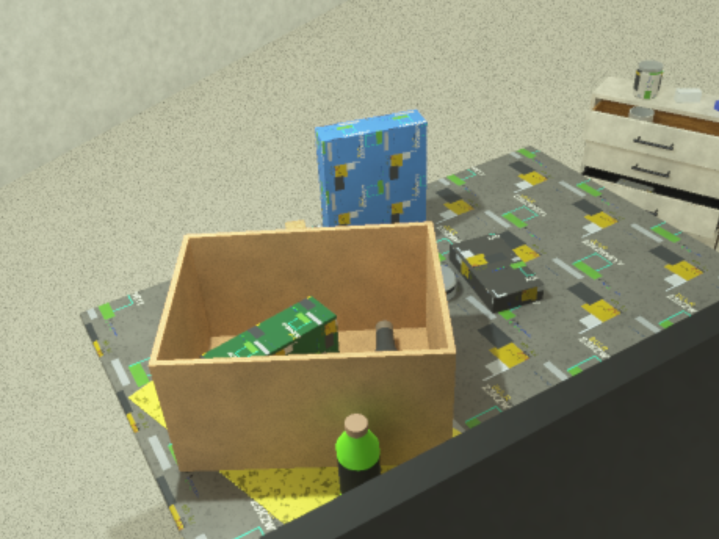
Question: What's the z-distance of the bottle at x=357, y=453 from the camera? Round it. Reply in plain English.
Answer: The bottle at x=357, y=453 has a depth from the camera of 39 inches.

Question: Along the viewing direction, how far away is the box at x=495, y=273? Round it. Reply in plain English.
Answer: The camera is separated from the box at x=495, y=273 by 55 inches.

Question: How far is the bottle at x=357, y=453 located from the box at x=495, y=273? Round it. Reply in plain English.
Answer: The straight-line distance between the bottle at x=357, y=453 and the box at x=495, y=273 is 21 inches.

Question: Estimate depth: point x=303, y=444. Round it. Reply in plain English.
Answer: The distance from the camera to point x=303, y=444 comes out to 43 inches.

